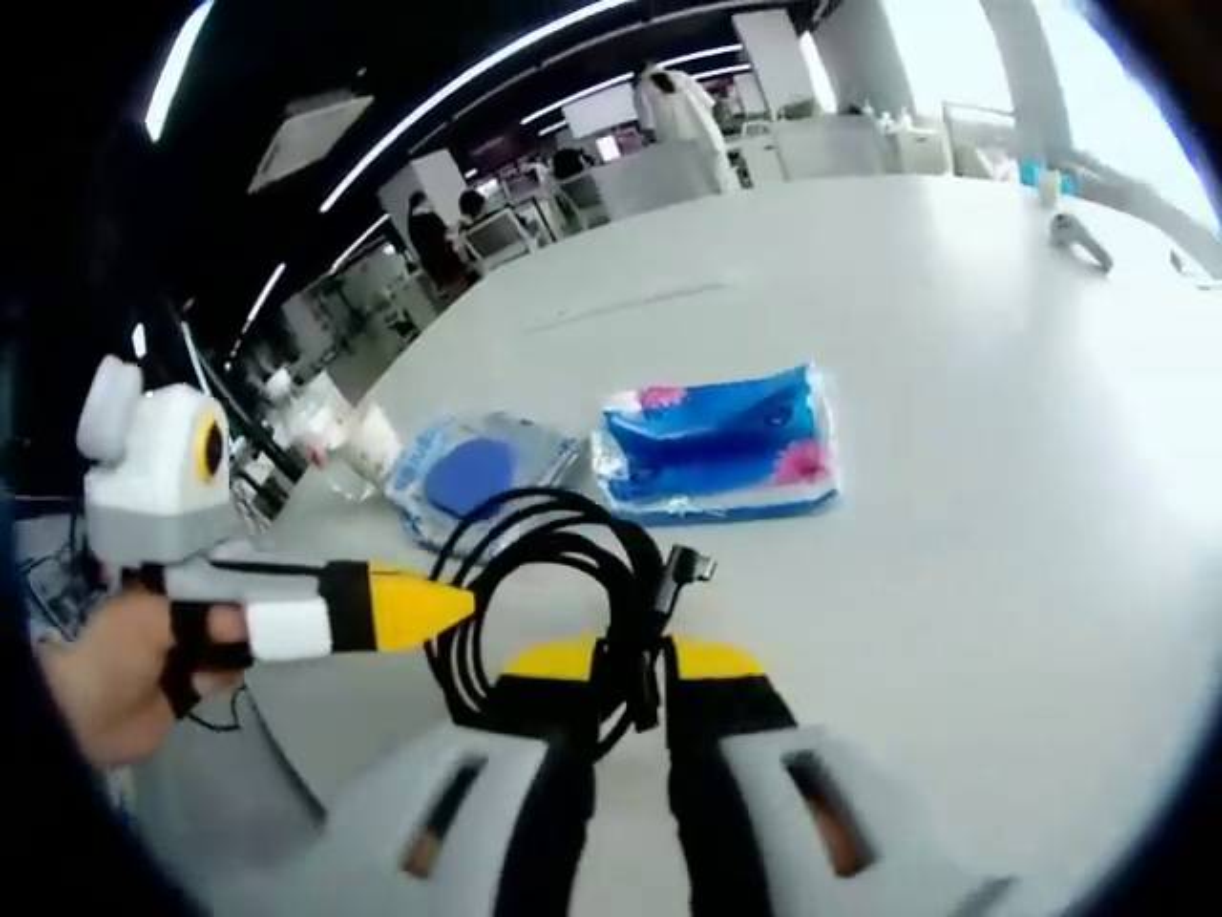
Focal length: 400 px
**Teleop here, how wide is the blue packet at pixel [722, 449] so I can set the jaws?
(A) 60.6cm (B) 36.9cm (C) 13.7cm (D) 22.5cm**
C

